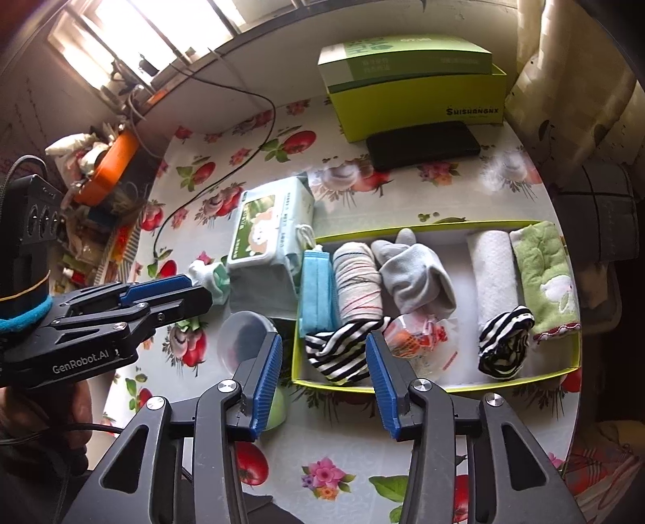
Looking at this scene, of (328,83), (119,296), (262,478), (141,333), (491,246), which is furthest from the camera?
(328,83)

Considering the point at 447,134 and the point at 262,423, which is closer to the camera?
the point at 262,423

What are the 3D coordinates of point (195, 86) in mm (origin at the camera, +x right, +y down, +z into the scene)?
(-293, -433, 395)

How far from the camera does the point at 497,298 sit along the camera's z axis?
0.597 ft

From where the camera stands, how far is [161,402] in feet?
0.209

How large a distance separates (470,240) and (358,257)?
0.394 ft

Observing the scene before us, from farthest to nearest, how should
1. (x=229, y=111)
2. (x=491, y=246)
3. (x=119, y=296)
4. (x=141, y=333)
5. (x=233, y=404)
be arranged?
(x=229, y=111), (x=491, y=246), (x=119, y=296), (x=141, y=333), (x=233, y=404)

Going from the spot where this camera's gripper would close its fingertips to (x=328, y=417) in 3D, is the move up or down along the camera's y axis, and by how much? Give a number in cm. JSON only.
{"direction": "down", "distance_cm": 11.2}

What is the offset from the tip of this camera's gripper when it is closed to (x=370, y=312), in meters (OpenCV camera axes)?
(0.040, -0.004, 0.079)

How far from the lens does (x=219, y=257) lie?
0.366 metres

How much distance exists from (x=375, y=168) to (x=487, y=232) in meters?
0.178

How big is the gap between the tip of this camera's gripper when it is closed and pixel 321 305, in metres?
0.105

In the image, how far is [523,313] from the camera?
14.6 cm

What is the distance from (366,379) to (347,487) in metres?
0.127

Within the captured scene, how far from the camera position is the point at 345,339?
0.688 ft

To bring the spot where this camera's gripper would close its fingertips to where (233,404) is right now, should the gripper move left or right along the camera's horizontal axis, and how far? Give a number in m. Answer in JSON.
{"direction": "left", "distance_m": 0.032}

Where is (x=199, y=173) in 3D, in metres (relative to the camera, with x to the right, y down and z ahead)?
(-0.289, -0.236, 0.502)

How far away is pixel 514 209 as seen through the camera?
0.742 ft

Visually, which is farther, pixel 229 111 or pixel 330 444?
pixel 229 111

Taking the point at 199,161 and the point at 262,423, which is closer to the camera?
the point at 262,423

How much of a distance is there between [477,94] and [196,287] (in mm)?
419

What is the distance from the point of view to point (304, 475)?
0.679 ft

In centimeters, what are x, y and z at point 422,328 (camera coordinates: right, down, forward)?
(8.3, 4.5, 19.1)

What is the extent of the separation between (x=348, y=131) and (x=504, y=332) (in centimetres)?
34.1

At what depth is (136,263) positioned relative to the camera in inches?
17.85

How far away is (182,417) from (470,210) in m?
0.314

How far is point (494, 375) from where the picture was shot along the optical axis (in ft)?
0.546
